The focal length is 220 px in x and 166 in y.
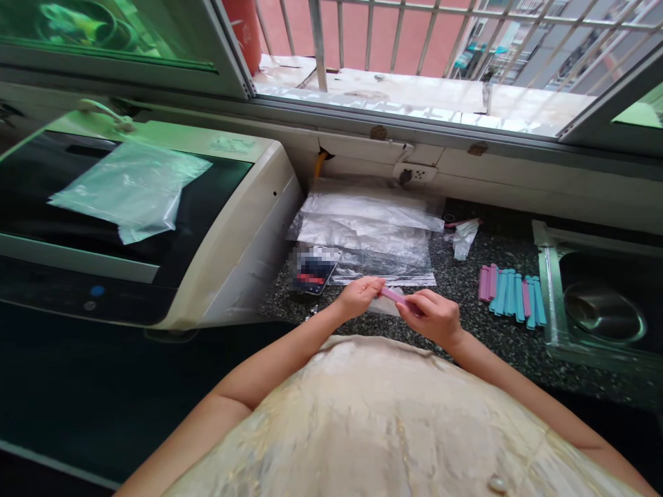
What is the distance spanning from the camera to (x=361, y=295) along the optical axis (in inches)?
12.88

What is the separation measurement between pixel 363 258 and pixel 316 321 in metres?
0.288

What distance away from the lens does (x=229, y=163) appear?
0.489 metres

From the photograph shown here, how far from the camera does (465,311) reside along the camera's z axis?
496 millimetres

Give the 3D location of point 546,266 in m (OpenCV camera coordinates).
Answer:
(0.588, 0.067, 0.532)

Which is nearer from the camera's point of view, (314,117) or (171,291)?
(171,291)

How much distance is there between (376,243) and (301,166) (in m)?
0.395

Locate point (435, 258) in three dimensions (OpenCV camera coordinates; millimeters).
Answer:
(286, 37, 567)

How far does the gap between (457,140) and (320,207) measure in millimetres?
393

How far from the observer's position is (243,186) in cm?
46.4

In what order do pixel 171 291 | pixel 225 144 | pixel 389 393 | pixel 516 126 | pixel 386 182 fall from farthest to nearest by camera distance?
1. pixel 516 126
2. pixel 386 182
3. pixel 225 144
4. pixel 171 291
5. pixel 389 393

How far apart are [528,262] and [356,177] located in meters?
0.599

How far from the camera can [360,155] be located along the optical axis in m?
0.600

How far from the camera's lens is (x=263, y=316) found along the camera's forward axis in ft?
1.771

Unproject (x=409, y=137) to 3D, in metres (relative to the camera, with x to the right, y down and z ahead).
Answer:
(0.189, -0.354, 0.505)

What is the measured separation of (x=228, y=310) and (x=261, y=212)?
12.68 inches

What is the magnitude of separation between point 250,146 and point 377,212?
1.177 ft

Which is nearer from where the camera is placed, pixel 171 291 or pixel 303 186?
pixel 171 291

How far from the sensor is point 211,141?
20.76 inches

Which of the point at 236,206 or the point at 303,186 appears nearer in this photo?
the point at 236,206

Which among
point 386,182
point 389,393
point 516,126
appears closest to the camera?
point 389,393

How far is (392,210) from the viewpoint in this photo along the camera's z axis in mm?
587

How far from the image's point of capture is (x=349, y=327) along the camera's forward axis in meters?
0.501
